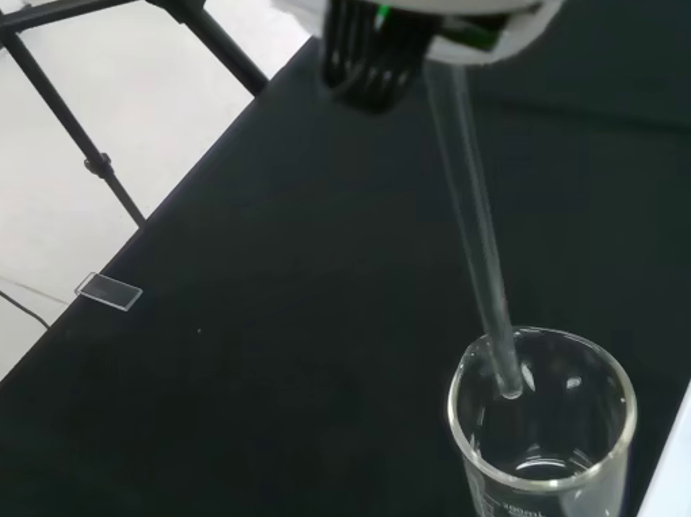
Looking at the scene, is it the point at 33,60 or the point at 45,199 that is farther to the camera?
the point at 45,199

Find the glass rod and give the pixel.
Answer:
(481, 237)

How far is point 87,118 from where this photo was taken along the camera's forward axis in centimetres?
201.0

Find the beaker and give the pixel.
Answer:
(545, 440)

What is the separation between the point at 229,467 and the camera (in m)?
0.432

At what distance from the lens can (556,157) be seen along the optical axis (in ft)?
1.755

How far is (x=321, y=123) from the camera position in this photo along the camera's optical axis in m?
0.611

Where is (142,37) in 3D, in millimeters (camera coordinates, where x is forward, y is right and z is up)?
(2207, -542, 594)

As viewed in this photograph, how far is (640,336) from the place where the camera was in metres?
0.433

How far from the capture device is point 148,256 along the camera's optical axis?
0.554m

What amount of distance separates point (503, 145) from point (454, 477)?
24.2 cm

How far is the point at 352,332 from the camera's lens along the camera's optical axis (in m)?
0.474

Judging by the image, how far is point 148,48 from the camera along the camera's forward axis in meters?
2.165

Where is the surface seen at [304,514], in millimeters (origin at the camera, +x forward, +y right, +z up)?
(406, -20, -125)

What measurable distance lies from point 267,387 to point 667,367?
8.20 inches

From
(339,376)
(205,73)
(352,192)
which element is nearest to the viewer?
(339,376)

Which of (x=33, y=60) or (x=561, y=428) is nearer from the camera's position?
(x=561, y=428)

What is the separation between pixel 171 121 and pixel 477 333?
1.591 m

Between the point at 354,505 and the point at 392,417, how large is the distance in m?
0.050
